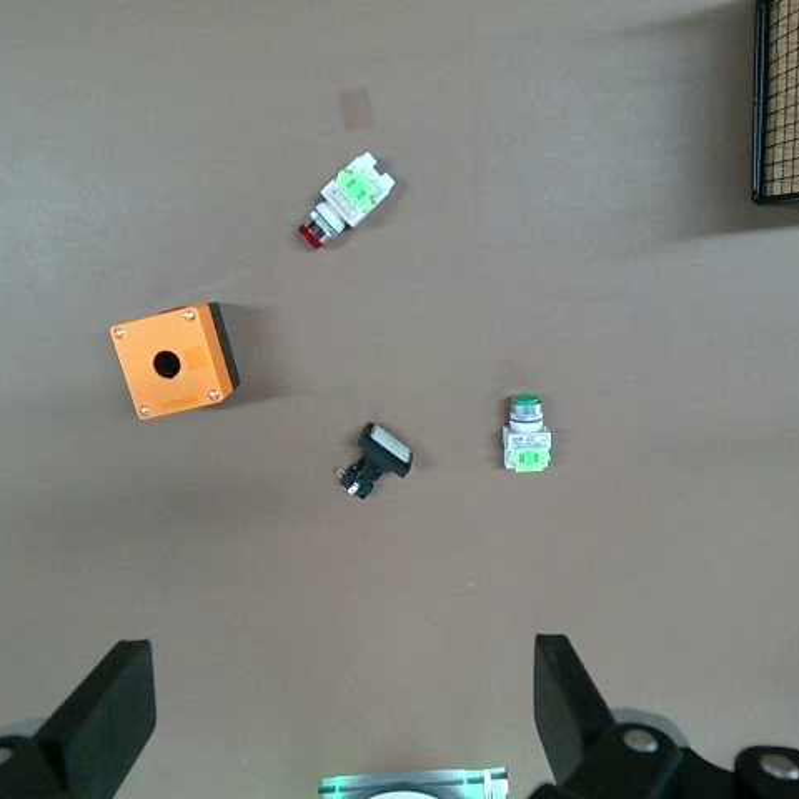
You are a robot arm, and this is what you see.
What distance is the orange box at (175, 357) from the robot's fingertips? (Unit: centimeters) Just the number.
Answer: 39.9
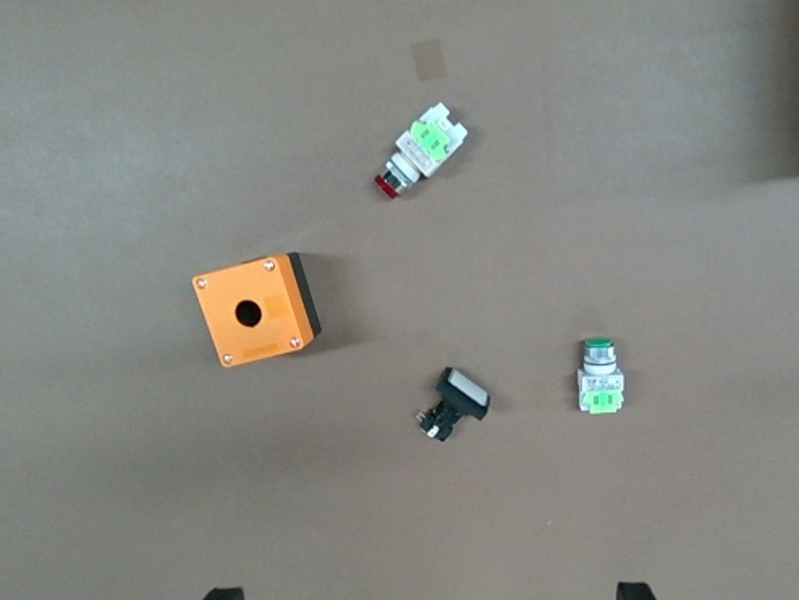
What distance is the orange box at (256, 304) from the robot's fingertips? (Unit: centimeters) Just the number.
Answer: 39.5
